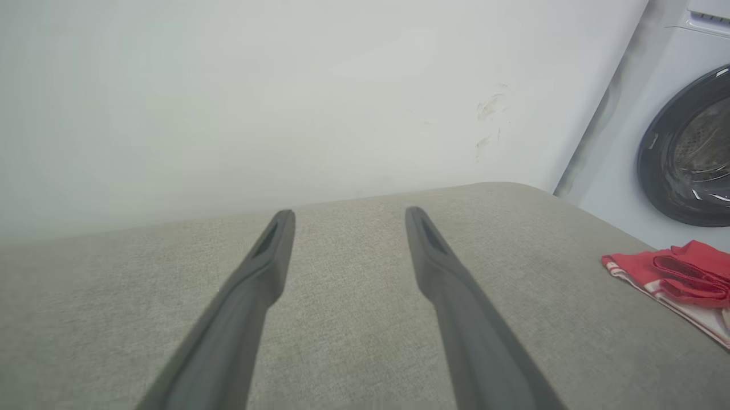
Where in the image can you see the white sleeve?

I don't see a white sleeve.

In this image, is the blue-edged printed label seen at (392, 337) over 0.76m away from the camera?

I can't tell, because I don't see any blue-edged printed label.

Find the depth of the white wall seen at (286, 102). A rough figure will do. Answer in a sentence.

The white wall seen at (286, 102) is at a depth of 0.47m.

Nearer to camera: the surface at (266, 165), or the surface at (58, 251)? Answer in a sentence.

Weighing the surface at (266, 165) against the surface at (58, 251) for camera distance, the nearer is the surface at (58, 251).

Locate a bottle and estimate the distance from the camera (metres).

I'd need a view that shows the bottle, and this one doesn't.

